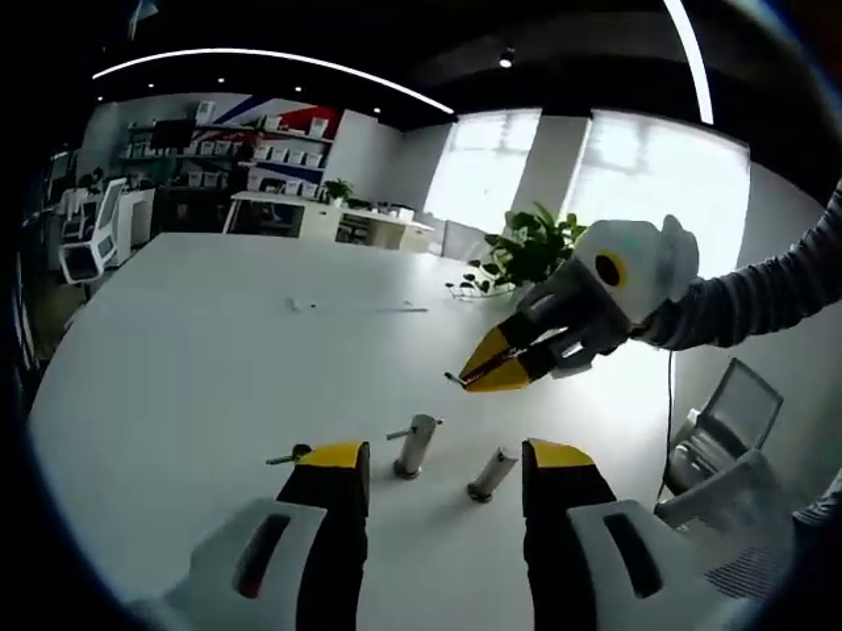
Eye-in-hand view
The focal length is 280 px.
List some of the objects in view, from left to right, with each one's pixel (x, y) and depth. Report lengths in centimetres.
1. white desk: [320, 221]; 254.2 cm
2. green potted plant: [338, 191]; 288.9 cm
3. metal cylinder: [407, 466]; 21.7 cm
4. white office chair: [461, 241]; 178.9 cm
5. metal cylinder: [503, 460]; 19.6 cm
6. green potted plant: [536, 245]; 79.4 cm

